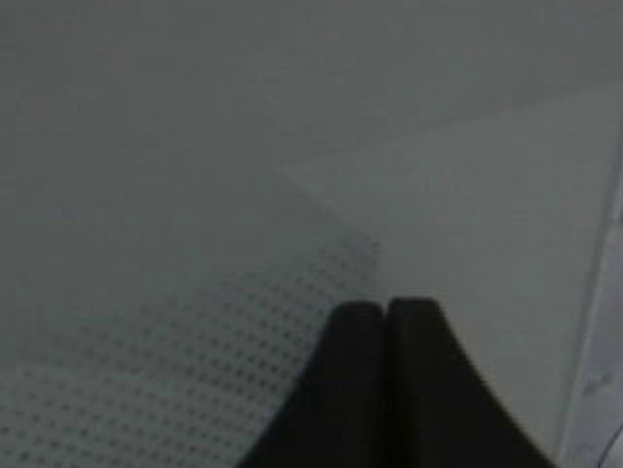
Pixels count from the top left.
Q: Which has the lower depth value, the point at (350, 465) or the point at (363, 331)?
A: the point at (350, 465)
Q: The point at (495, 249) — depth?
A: 142 mm
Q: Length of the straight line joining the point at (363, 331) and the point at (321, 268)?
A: 16 mm
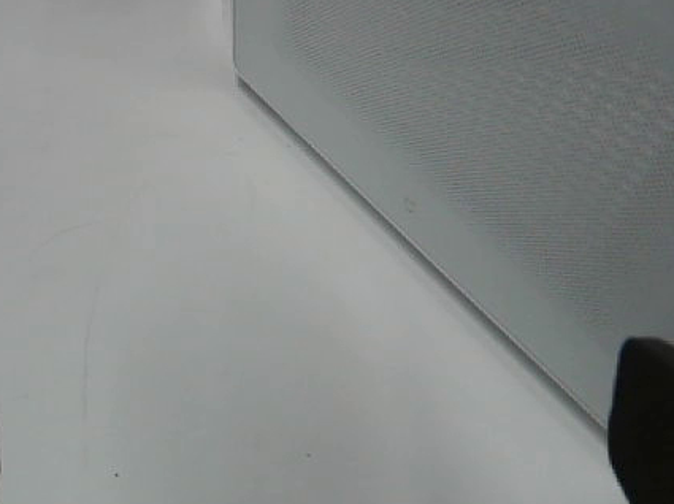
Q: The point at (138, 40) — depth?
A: 560 mm
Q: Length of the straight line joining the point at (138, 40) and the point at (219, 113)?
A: 97 mm
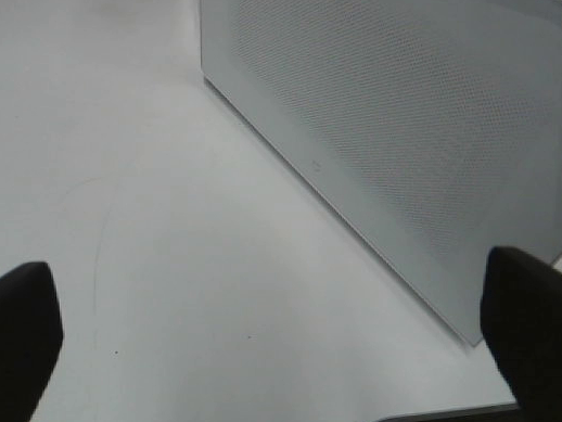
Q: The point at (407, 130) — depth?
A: 326 mm
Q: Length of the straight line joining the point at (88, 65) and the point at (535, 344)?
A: 525 mm
